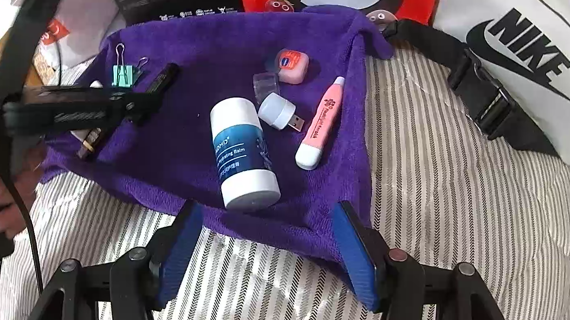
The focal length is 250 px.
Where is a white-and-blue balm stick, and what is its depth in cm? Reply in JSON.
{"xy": [242, 149], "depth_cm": 15.4}
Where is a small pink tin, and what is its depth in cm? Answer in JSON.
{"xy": [292, 63], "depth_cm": 21.2}
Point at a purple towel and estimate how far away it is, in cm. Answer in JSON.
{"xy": [222, 42], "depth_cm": 26.6}
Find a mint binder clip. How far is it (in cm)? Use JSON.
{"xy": [124, 73], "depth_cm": 26.2}
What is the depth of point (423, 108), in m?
0.194
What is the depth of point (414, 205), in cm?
15.3
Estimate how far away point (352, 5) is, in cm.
23.1
